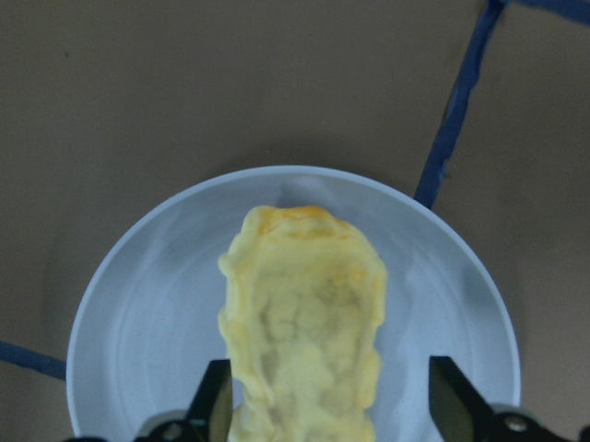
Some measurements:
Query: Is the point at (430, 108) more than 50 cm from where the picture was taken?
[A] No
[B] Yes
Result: A
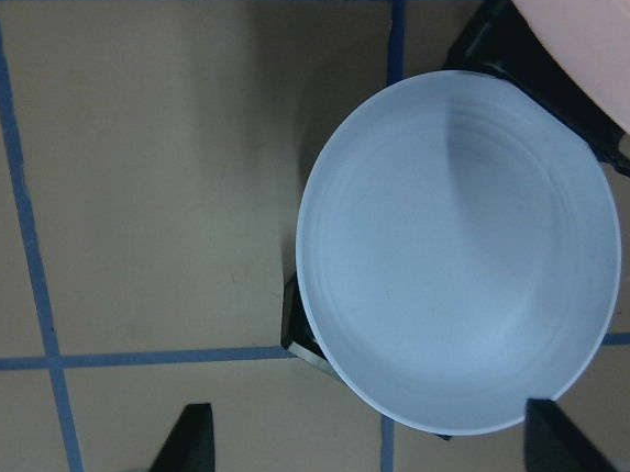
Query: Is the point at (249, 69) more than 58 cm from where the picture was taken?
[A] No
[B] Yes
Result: A
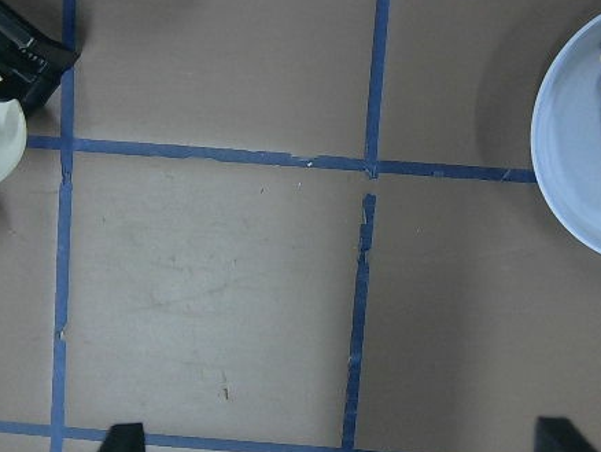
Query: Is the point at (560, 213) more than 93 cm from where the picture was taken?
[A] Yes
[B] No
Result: B
